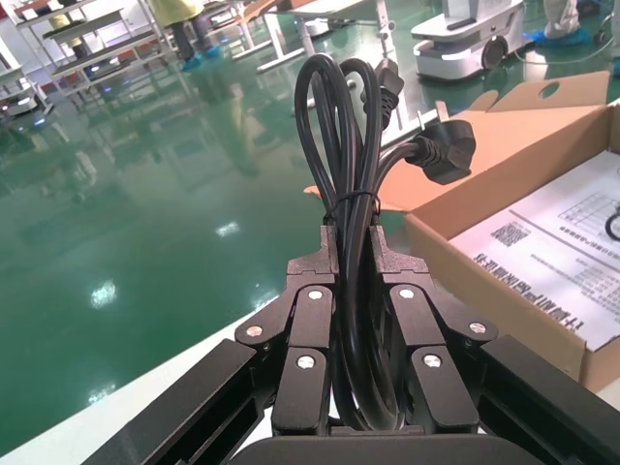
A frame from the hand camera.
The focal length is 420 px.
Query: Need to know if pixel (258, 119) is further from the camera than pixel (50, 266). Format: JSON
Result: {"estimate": true}
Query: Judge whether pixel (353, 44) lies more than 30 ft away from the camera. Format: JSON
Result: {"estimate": false}
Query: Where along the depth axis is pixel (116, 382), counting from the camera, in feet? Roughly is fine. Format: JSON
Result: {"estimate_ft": 5}
